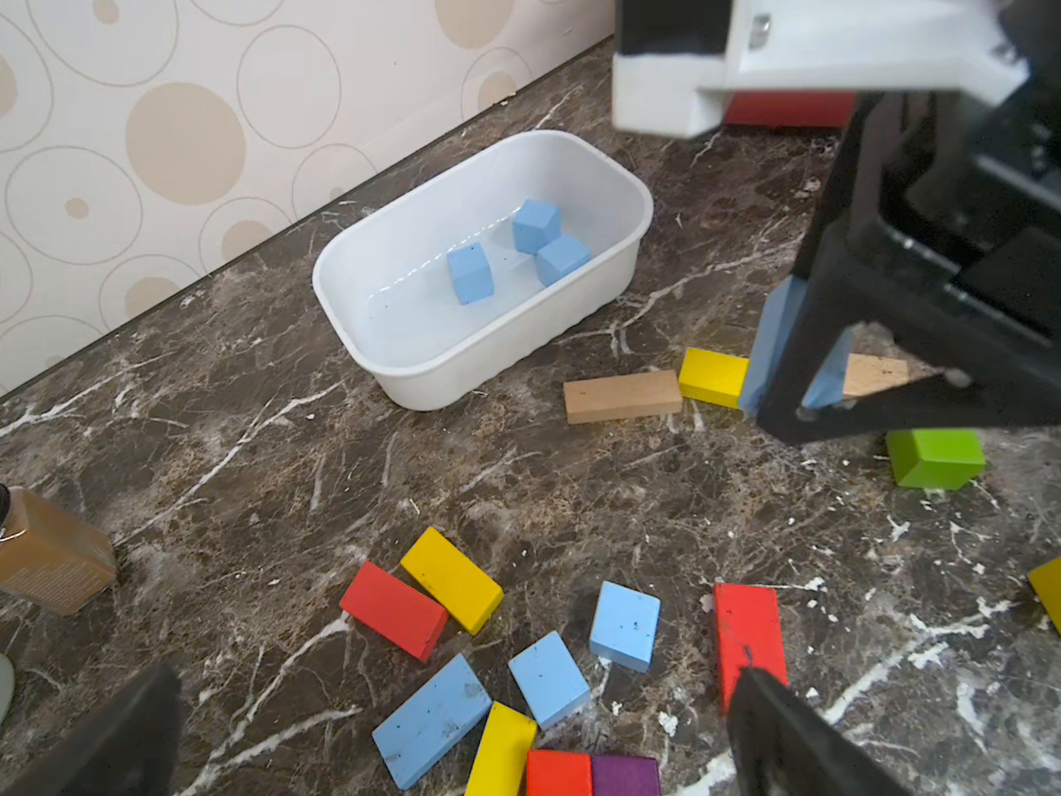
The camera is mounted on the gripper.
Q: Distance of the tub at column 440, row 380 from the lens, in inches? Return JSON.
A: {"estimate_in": 14.7}
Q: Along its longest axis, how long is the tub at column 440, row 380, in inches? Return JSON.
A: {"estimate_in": 10.0}
